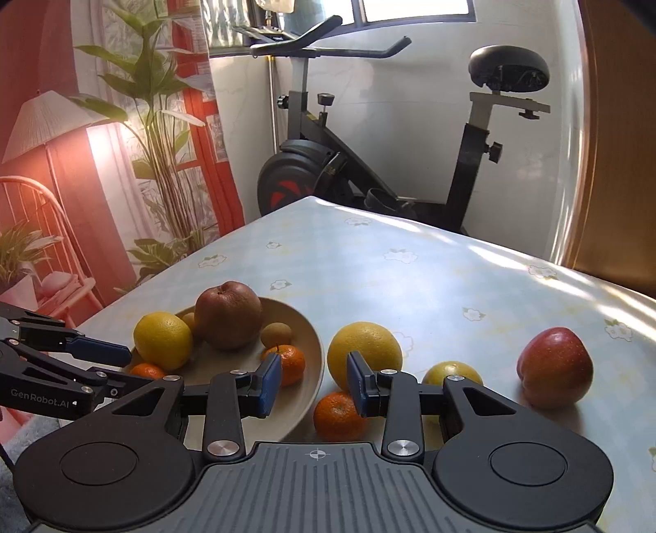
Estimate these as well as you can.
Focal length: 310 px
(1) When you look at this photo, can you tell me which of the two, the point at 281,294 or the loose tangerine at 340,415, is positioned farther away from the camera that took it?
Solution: The point at 281,294
